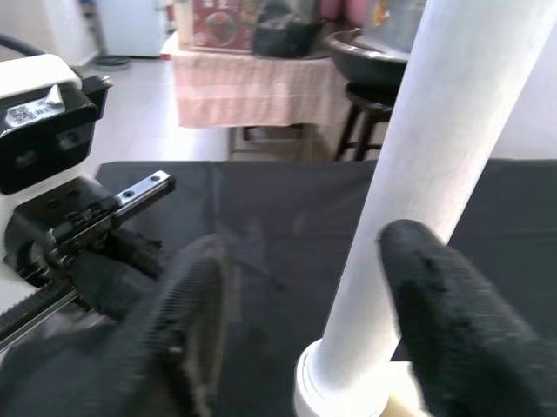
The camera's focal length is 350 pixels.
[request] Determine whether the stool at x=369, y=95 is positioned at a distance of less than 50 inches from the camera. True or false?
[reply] true
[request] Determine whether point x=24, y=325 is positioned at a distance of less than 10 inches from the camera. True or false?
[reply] true
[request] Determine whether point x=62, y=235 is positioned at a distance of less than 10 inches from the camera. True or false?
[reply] true
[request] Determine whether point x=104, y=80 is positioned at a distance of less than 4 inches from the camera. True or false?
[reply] false
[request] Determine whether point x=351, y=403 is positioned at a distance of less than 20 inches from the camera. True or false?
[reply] true
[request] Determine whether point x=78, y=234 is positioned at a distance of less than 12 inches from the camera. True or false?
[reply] true
